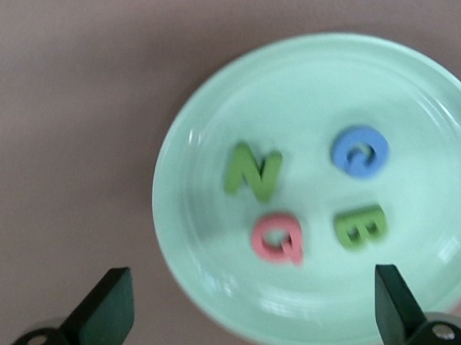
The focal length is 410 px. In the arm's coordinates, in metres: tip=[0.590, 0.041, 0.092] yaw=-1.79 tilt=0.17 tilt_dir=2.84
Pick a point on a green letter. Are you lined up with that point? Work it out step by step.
Green letter: at (260, 178)
Spot straight below the gripper: (262, 182)
Error right in the picture ≈ -0.002 m
Error up in the picture ≈ 0.003 m
Picture right, in the arm's axes = (cos(yaw), sin(yaw)) = (cos(-1.79), sin(-1.79)) = (-0.217, -0.976)
Picture up, in the arm's axes = (-sin(yaw), cos(yaw)) = (0.976, -0.217)
Move = error right × picture right + error up × picture up = -0.002 × (-0.217, -0.976) + 0.003 × (0.976, -0.217) = (0.003, 0.001) m
Goal = tip + move = (0.590, 0.041) + (0.003, 0.001) = (0.593, 0.042) m
Length of the move = √(0.003² + 0.001²) = 0.003 m
Lined up (within 0.02 m)? 0.003 < 0.02, so yes
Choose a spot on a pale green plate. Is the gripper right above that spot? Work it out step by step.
Pale green plate: at (284, 99)
Spot straight below the gripper: (262, 182)
Error right in the picture ≈ 0.013 m
Error up in the picture ≈ 0.050 m
Picture right, in the arm's axes = (cos(yaw), sin(yaw)) = (cos(-1.79), sin(-1.79)) = (-0.217, -0.976)
Picture up, in the arm's axes = (-sin(yaw), cos(yaw)) = (0.976, -0.217)
Move = error right × picture right + error up × picture up = 0.013 × (-0.217, -0.976) + 0.050 × (0.976, -0.217) = (0.046, -0.024) m
Goal = tip + move = (0.590, 0.041) + (0.046, -0.024) = (0.636, 0.017) m
Length of the move = √(0.046² + (-0.024)²) = 0.052 m
Lined up (within 0.02 m)? 0.052 ≥ 0.02, so no
